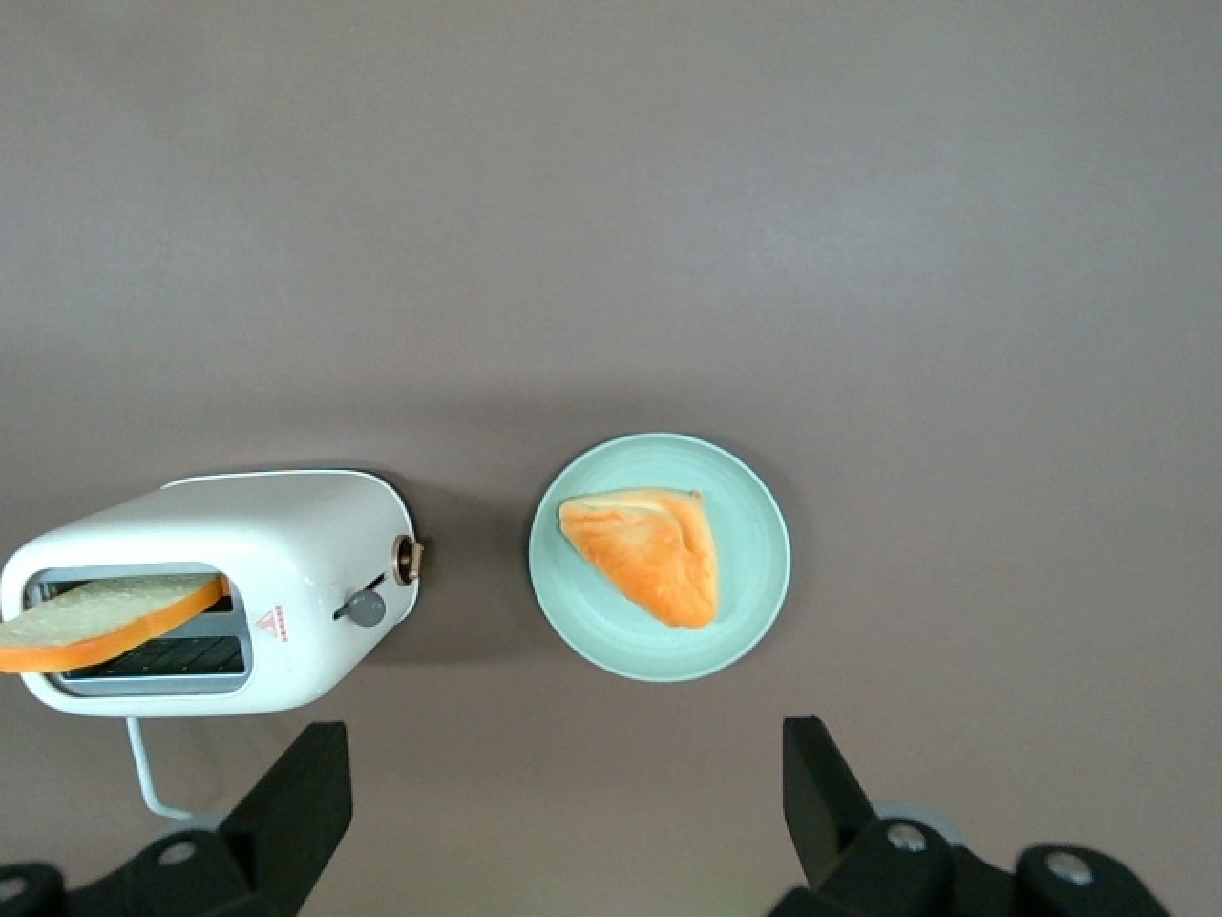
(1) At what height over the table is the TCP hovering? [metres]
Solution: 0.423 m
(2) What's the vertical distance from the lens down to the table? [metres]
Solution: 0.562 m
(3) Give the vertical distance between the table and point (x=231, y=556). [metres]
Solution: 0.162 m
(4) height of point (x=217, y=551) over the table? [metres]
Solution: 0.162 m
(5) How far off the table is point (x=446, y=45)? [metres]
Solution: 0.000 m
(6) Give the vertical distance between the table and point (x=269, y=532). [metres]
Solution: 0.149 m
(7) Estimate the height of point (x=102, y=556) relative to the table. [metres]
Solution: 0.164 m
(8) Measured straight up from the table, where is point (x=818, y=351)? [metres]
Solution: 0.000 m
